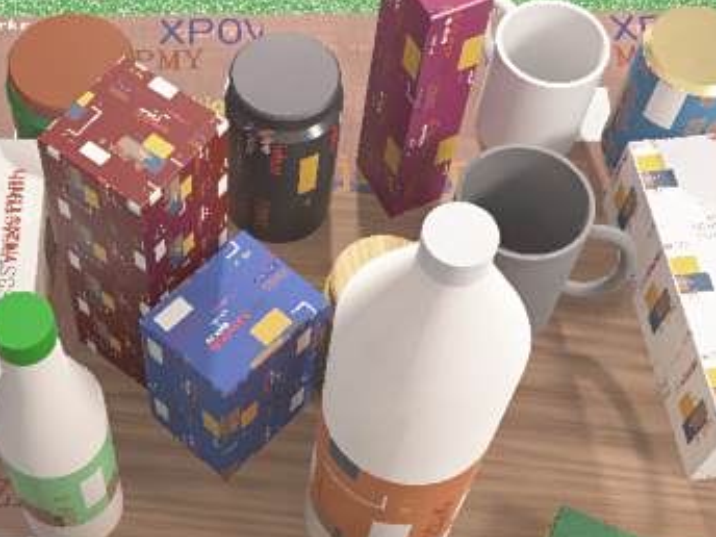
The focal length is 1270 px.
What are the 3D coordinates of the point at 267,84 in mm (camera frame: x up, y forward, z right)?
(109, 761, -54)

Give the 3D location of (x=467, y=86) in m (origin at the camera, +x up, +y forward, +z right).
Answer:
(0.110, 0.792, 0.066)

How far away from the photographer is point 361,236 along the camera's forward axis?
34.44 inches

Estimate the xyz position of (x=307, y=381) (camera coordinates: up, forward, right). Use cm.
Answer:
(-6.9, 77.0, -3.1)

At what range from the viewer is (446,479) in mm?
621

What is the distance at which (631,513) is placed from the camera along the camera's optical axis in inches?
31.00

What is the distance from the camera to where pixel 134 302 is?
27.79 inches

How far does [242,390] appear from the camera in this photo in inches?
26.86

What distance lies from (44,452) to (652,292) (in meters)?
0.41

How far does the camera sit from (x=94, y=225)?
66.3 centimetres

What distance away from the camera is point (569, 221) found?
806mm

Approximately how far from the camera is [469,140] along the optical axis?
92.7 centimetres

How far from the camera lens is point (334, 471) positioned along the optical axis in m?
0.65
